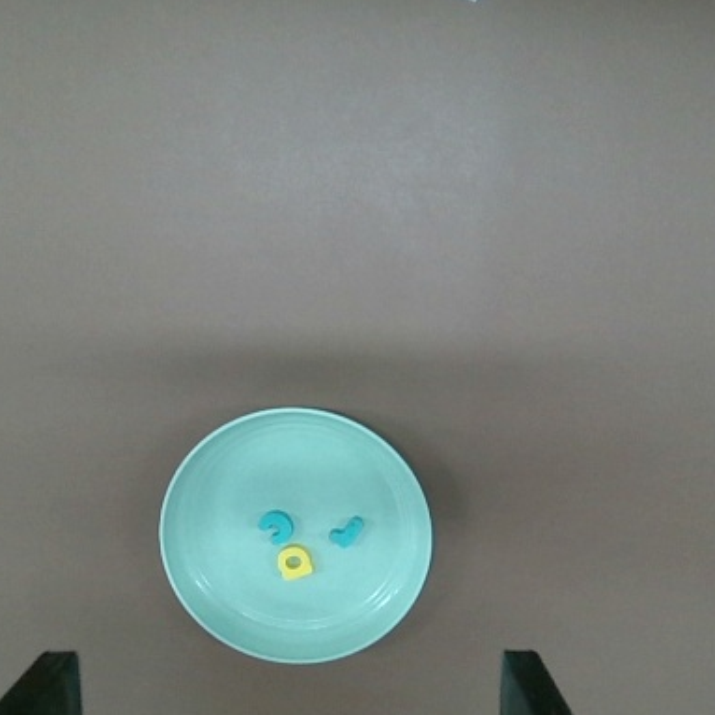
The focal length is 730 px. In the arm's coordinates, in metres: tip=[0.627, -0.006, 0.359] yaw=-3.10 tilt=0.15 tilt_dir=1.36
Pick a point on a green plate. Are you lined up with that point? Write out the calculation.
Green plate: pixel (295, 534)
Going straight down, the gripper lands at: (342, 365)
Gap right in the picture ~ -0.037 m
Gap up in the picture ~ -0.127 m
Picture right, in the arm's axes = (cos(yaw), sin(yaw)) = (cos(-3.10), sin(-3.10)) = (-0.999, -0.042)
Picture up, in the arm's axes = (-sin(yaw), cos(yaw)) = (0.042, -0.999)
Move = gap right * picture right + gap up * picture up = -0.037 * (-0.999, -0.042) + (-0.127) * (0.042, -0.999) = (0.032, 0.128) m
Target = tip + move = (0.627, -0.006) + (0.032, 0.128) = (0.659, 0.122) m
Distance to move = sqrt(0.032**2 + 0.128**2) = 0.132 m
Lined up (within 0.02 m)? 0.132 >= 0.02, so no
